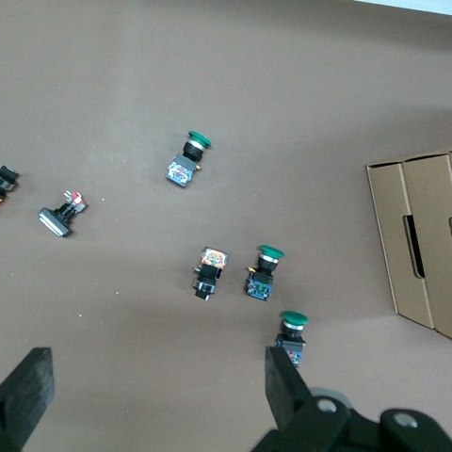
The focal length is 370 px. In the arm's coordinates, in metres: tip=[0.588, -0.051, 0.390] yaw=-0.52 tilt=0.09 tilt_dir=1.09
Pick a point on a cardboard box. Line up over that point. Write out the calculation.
Cardboard box: at (435, 239)
Where the gripper would land: (174, 258)
Error right in the picture ≈ 0.324 m
Error up in the picture ≈ 0.034 m
Picture right, in the arm's axes = (cos(yaw), sin(yaw)) = (cos(-0.52), sin(-0.52)) = (0.868, -0.497)
Picture up, in the arm's axes = (-sin(yaw), cos(yaw)) = (0.497, 0.868)
Move = error right × picture right + error up × picture up = 0.324 × (0.868, -0.497) + 0.034 × (0.497, 0.868) = (0.298, -0.132) m
Goal = tip + move = (0.588, -0.051) + (0.298, -0.132) = (0.886, -0.183) m
Distance to move = √(0.298² + (-0.132)²) = 0.326 m
Already lined up (within 0.02 m)? 0.326 ≥ 0.02, so no
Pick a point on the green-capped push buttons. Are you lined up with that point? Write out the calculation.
Green-capped push buttons: at (266, 272)
Where the gripper would land: (174, 258)
Error right in the picture ≈ 0.139 m
Error up in the picture ≈ -0.021 m
Picture right, in the arm's axes = (cos(yaw), sin(yaw)) = (cos(-0.52), sin(-0.52)) = (0.868, -0.497)
Picture up, in the arm's axes = (-sin(yaw), cos(yaw)) = (0.497, 0.868)
Move = error right × picture right + error up × picture up = 0.139 × (0.868, -0.497) + (-0.021) × (0.497, 0.868) = (0.110, -0.087) m
Goal = tip + move = (0.588, -0.051) + (0.110, -0.087) = (0.698, -0.138) m
Distance to move = √(0.110² + (-0.087)²) = 0.140 m
Lined up (within 0.02 m)? 0.140 ≥ 0.02, so no
